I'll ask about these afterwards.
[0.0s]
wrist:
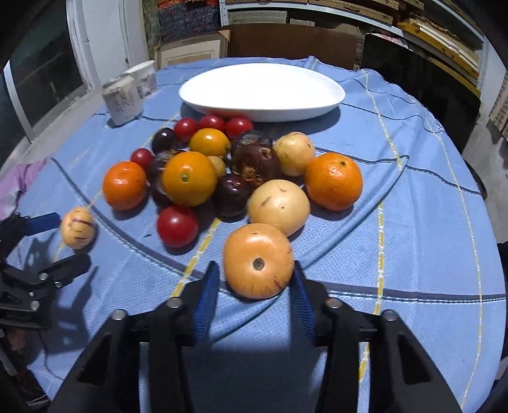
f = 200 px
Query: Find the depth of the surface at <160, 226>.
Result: Roughly 12.4 centimeters
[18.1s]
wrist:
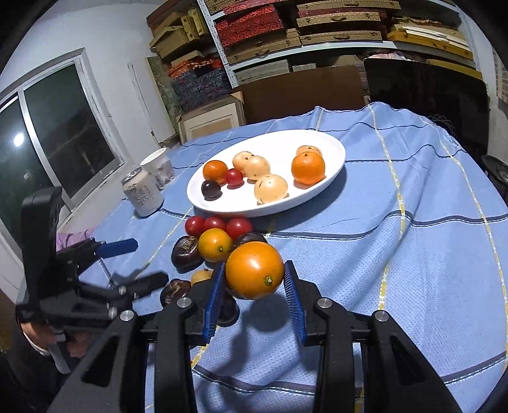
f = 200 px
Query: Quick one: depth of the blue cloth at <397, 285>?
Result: Roughly 12.6 centimeters
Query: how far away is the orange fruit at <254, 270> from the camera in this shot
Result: Roughly 11.0 centimeters
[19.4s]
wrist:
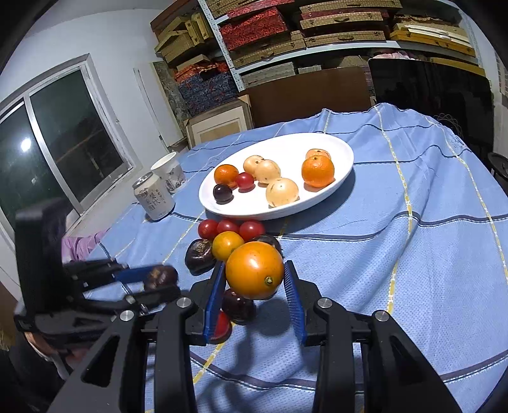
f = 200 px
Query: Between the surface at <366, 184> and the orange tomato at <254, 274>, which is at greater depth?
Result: The surface at <366, 184>
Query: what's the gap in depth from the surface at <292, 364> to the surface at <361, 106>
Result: Roughly 84.4 centimeters
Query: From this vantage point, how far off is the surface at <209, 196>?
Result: Roughly 31.7 centimeters
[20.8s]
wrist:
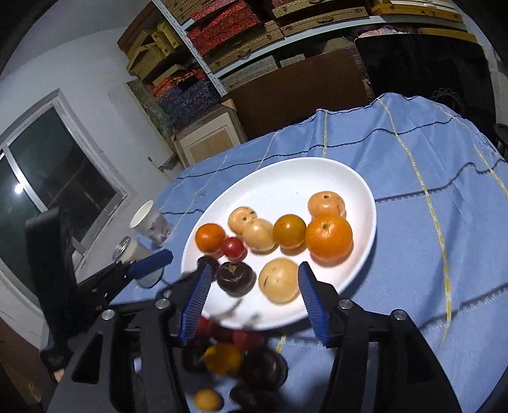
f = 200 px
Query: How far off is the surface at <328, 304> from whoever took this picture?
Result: Roughly 7.8 centimeters
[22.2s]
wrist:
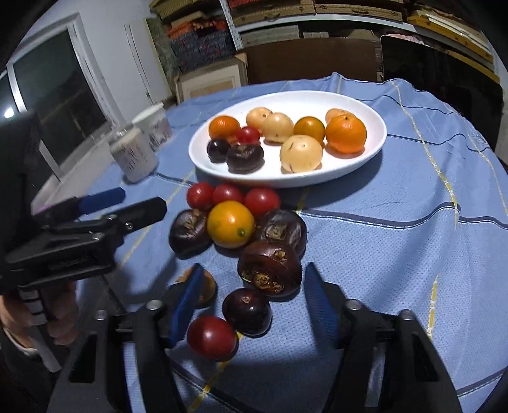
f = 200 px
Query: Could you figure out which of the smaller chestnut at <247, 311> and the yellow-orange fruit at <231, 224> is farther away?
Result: The yellow-orange fruit
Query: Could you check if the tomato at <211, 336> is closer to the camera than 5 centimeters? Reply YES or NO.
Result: NO
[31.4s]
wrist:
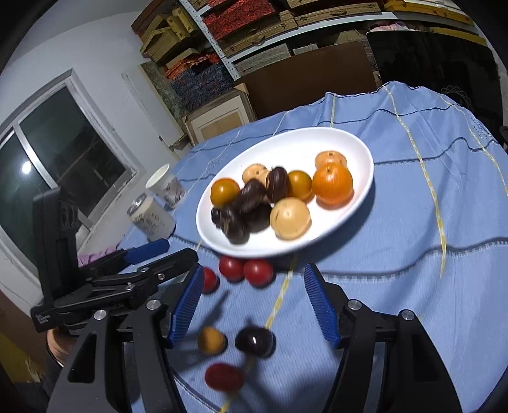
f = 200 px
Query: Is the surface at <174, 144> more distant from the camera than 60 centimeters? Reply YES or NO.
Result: YES
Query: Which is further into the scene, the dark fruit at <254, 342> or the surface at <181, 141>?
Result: The surface at <181, 141>
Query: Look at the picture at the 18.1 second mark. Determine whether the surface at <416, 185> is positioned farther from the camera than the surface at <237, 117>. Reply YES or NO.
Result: NO
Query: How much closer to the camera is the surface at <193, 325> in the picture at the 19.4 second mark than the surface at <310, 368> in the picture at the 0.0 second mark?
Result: 2.3 centimeters
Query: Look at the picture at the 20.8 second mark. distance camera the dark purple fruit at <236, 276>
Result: Roughly 19.9 centimeters
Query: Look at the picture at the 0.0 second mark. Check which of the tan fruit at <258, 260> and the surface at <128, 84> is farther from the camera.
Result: The surface at <128, 84>
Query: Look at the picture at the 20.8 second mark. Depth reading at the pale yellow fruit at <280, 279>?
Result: Roughly 16.3 centimeters
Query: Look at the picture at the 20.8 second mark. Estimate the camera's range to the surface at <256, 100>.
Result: Roughly 108.3 centimeters
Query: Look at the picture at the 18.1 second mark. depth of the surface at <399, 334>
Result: Roughly 4.9 centimeters
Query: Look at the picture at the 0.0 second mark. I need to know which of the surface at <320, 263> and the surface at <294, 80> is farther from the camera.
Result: The surface at <294, 80>
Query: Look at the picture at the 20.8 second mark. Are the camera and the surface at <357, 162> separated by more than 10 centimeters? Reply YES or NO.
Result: YES
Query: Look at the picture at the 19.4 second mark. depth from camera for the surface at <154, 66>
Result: Roughly 114.4 centimeters
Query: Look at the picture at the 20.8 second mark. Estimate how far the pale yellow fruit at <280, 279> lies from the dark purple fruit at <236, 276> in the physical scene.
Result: Roughly 5.5 centimeters
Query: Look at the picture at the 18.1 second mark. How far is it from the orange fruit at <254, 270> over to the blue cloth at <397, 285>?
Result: Roughly 12.5 centimeters
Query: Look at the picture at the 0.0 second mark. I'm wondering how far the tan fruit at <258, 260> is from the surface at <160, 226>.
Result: Roughly 7.3 centimeters
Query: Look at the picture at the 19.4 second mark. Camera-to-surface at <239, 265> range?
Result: Roughly 11.2 centimeters
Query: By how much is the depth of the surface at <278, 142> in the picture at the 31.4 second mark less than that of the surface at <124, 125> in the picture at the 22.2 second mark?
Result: 72.2 centimeters
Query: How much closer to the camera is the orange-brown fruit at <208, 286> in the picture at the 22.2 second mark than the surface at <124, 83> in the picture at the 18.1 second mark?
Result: 85.6 centimeters
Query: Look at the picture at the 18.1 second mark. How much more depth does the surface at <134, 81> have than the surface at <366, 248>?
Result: Roughly 90.7 centimeters
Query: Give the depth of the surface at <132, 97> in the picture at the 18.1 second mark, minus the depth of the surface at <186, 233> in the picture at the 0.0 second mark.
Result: 96.8 centimeters
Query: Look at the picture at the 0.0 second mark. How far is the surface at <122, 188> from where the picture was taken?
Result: Roughly 13.4 centimeters
